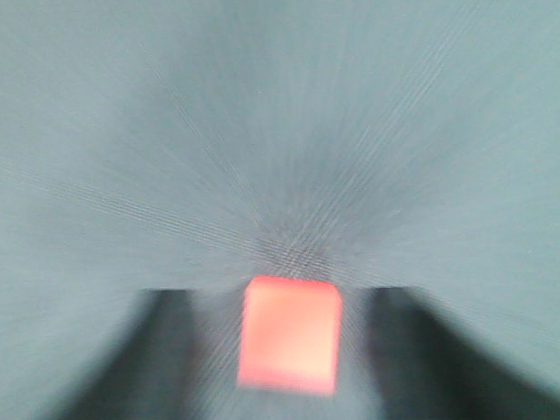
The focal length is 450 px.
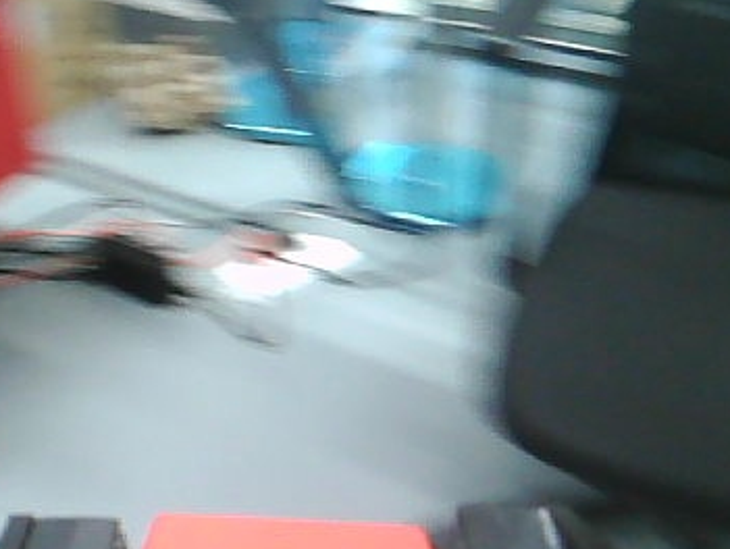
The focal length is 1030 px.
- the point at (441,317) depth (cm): 171.8
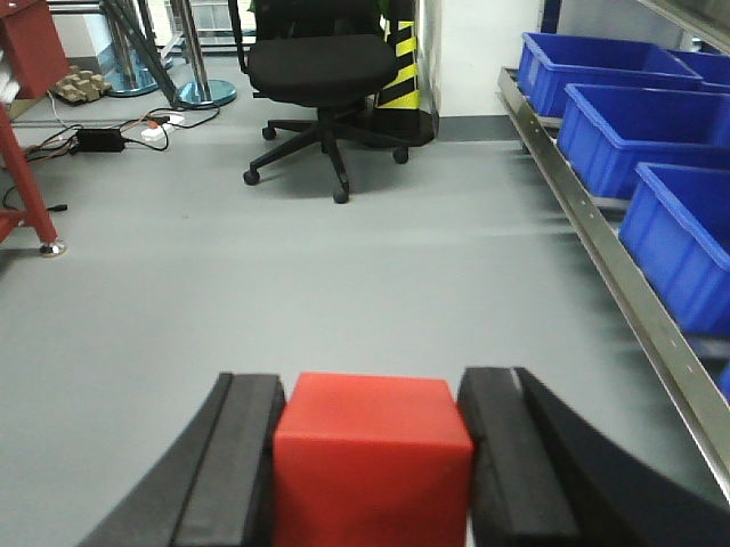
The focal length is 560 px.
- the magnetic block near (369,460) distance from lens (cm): 9.6
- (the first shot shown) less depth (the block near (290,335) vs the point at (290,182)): block near (290,335)
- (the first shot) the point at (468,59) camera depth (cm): 24.9
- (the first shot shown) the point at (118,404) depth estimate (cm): 7.2
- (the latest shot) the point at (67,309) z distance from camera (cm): 159.2
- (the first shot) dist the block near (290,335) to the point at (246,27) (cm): 16.8
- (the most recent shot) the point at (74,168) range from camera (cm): 229.1
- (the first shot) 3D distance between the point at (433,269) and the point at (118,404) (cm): 18.9
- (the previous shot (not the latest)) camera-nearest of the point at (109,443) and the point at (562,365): point at (562,365)
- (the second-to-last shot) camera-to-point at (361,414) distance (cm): 151.9
